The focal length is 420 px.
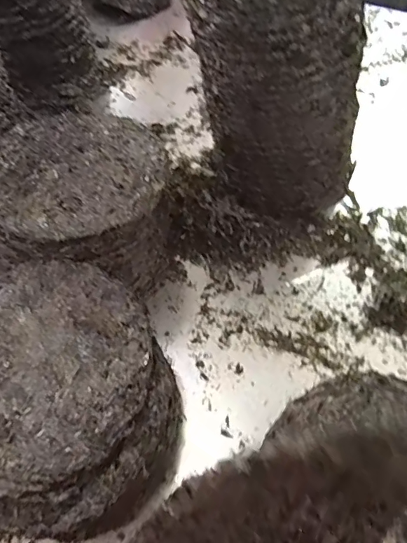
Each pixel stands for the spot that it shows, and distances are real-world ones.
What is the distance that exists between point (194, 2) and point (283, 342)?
388mm

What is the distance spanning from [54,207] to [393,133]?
564 mm

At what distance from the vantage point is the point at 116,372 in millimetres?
385

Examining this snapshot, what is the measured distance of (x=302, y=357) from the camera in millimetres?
496

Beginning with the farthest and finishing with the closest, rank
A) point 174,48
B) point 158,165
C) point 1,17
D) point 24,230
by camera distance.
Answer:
1. point 174,48
2. point 1,17
3. point 158,165
4. point 24,230

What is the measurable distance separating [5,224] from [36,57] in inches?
19.06

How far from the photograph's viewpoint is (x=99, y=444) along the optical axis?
1.168 ft

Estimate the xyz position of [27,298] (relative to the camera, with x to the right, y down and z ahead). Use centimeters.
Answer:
(-16.8, 2.4, 41.6)

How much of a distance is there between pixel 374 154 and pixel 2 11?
2.137 feet

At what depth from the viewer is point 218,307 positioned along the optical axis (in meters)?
0.537

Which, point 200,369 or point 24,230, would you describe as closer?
point 24,230

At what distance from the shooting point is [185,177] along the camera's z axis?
0.642 m

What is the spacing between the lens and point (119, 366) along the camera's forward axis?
38.7 cm

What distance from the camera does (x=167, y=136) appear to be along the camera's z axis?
0.705 m

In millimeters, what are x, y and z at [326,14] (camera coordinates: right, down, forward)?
(125, -260, 406)

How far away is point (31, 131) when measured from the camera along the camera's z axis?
1.605 feet

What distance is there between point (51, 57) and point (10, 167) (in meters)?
0.409

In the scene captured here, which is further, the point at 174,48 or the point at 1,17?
the point at 174,48

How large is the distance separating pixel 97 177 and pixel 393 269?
15.29 inches

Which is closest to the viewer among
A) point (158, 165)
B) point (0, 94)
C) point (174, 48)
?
point (158, 165)

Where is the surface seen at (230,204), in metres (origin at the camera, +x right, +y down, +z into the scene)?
(0.039, -0.096, 0.595)

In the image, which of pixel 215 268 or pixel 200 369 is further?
pixel 215 268

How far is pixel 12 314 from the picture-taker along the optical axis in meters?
0.410
